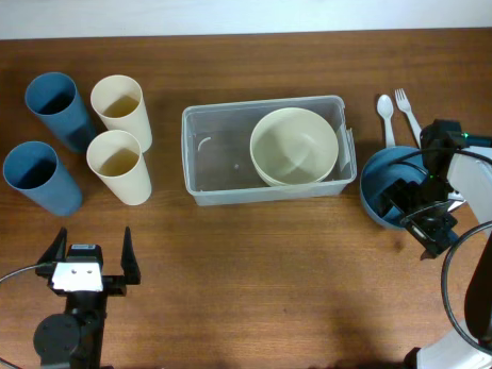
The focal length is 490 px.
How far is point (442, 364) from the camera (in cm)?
62.4
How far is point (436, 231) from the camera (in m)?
0.790
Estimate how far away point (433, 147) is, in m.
0.679
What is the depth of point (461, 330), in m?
0.578
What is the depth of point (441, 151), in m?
0.668
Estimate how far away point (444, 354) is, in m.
0.620
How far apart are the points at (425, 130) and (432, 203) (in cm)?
12.4
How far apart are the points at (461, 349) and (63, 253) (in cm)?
57.4
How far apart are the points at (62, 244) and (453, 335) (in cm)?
56.9
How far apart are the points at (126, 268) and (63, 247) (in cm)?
11.8
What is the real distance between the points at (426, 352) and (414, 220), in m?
0.214
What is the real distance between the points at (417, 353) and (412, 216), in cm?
21.6
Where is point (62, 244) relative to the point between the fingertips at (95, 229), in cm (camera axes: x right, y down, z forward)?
-4.9, 2.2, -0.8
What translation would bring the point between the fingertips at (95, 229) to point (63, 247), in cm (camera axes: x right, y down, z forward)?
-4.8, 2.7, -0.8
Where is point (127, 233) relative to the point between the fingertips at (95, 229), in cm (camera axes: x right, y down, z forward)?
5.3, 0.5, -1.4
